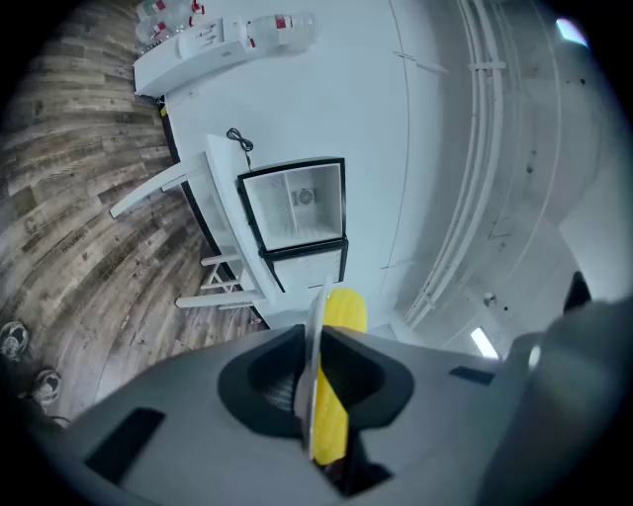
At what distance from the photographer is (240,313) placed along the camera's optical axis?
5.519ft

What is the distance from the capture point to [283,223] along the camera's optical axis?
0.917m

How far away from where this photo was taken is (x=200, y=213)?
1146 mm

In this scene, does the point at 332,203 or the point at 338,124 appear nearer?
the point at 332,203

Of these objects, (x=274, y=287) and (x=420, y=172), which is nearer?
(x=274, y=287)

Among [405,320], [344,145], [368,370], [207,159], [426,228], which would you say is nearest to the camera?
[368,370]

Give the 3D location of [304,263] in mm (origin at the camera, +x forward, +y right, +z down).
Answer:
(843, -73, 57)

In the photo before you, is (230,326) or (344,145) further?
(230,326)

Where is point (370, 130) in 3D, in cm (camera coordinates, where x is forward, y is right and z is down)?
(101.4, 45.2, -104.2)

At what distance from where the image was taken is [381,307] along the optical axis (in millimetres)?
2778

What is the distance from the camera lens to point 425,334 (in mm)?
2354

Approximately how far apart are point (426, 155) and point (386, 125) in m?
0.581

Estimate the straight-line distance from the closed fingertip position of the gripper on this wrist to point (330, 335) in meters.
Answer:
0.017

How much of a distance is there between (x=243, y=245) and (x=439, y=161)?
6.679ft

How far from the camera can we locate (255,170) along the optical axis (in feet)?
1.836

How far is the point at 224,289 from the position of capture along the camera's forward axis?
141.7 cm

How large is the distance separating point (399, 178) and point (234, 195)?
4.866 feet

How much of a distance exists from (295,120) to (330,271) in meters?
1.149

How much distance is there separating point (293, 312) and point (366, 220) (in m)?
1.701

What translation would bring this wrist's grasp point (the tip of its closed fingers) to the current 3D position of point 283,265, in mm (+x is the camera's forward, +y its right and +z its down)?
(679, -189, 11)

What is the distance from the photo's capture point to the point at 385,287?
7.658 ft

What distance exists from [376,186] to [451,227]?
1183mm

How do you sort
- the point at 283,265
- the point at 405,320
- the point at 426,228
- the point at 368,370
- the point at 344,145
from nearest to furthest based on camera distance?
the point at 368,370, the point at 283,265, the point at 344,145, the point at 426,228, the point at 405,320

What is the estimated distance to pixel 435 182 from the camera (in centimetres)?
136.3

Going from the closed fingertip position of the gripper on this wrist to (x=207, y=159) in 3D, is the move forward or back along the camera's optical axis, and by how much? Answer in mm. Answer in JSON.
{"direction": "forward", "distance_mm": 290}

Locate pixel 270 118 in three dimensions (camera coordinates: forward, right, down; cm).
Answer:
(84.8, -34.3, -100.1)

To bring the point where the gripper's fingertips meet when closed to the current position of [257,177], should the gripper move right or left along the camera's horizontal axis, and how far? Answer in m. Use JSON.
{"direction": "left", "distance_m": 0.254}
